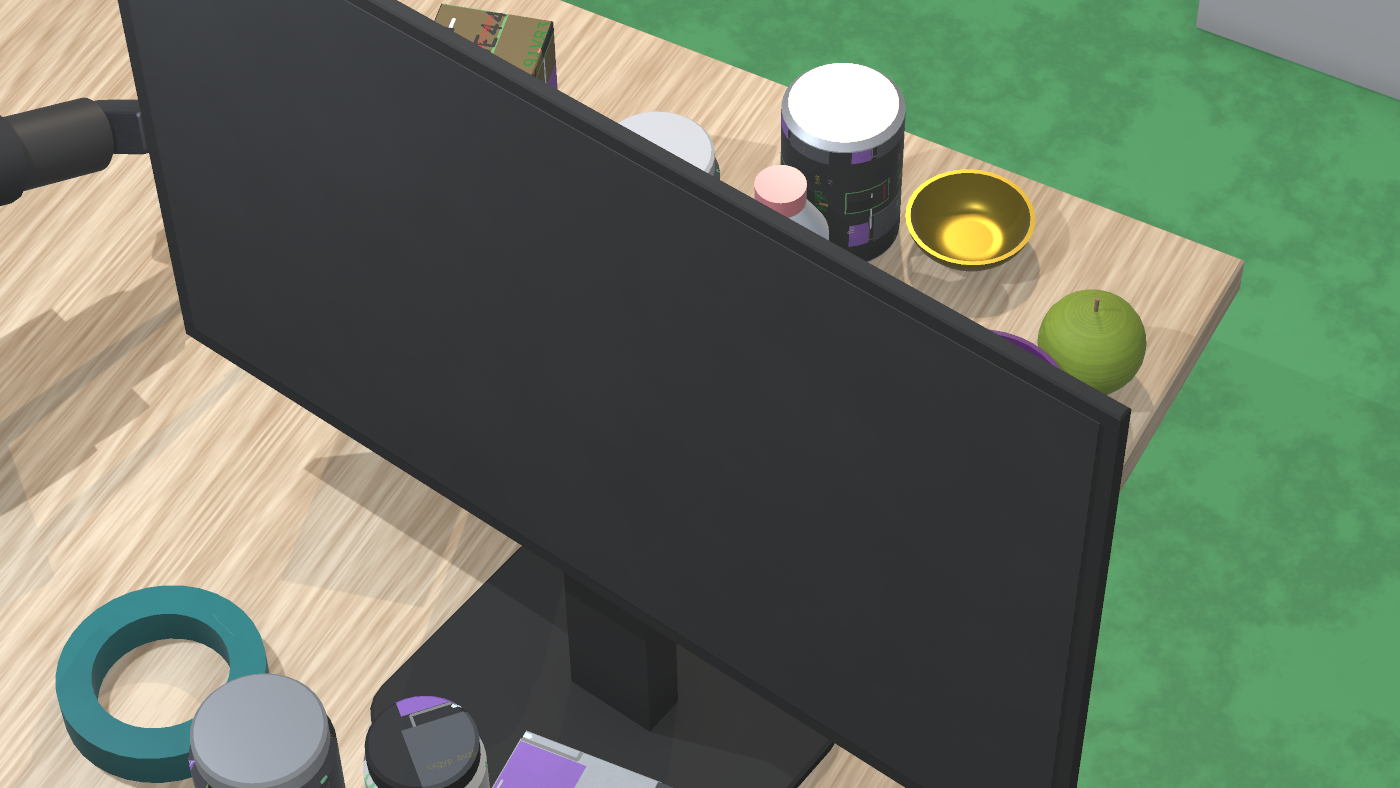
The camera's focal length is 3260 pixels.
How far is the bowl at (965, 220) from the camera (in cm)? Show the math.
Physical span ≈ 7.8 cm
Edges: (906, 220), (1034, 220)
Apparent span = 1034 - 906 = 128 px
Distance from the camera = focal length · physical span / apparent span = 3260 · 7.8 / 128 = 198.7 cm
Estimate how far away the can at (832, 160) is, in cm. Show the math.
Physical span ≈ 7.2 cm
Edges: (781, 158), (902, 164)
Apparent span = √((902 - 781)² + (164 - 158)²) = 121 px
Distance from the camera = focal length · physical span / apparent span = 3260 · 7.2 / 121 = 194.0 cm
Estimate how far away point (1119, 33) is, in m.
3.397
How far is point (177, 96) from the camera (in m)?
1.632
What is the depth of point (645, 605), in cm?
166.3
